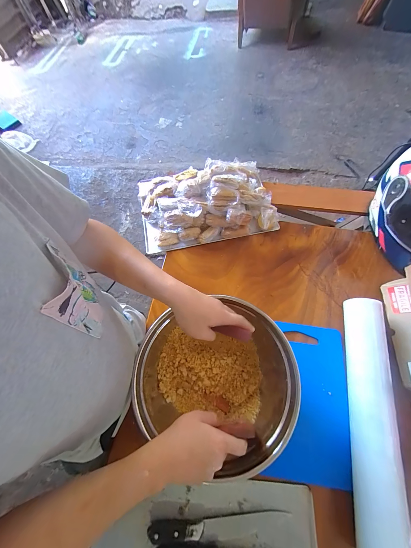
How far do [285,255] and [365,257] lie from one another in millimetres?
259

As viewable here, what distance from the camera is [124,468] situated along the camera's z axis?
26.4 centimetres

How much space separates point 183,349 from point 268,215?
481 millimetres

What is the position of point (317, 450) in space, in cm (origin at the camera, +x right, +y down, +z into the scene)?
(25.3, 39.9, 46.7)

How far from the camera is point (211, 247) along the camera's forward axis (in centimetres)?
68.2

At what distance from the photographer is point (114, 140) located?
7.035 ft

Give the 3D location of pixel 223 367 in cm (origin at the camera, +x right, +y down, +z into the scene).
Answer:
(4.2, 22.2, 49.0)

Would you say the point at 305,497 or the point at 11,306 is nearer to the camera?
the point at 11,306

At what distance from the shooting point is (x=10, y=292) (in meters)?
0.19

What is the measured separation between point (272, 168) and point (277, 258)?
1523 mm

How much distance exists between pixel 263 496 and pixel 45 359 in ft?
1.76

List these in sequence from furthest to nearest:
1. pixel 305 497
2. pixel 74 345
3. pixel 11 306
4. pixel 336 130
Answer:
pixel 336 130 > pixel 305 497 > pixel 74 345 > pixel 11 306

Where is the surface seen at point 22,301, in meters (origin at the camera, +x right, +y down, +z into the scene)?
(-0.175, 0.026, 0.197)

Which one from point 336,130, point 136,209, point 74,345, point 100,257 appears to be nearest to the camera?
point 74,345

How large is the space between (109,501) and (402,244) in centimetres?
84.1

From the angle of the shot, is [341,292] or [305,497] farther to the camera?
[341,292]

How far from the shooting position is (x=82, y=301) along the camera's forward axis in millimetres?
269

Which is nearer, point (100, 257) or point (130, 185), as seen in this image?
point (100, 257)

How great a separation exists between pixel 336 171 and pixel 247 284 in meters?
1.79

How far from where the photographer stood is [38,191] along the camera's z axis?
0.871ft

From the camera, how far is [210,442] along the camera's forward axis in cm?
29.6

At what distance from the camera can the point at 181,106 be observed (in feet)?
7.53

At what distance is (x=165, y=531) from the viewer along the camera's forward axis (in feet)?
1.36
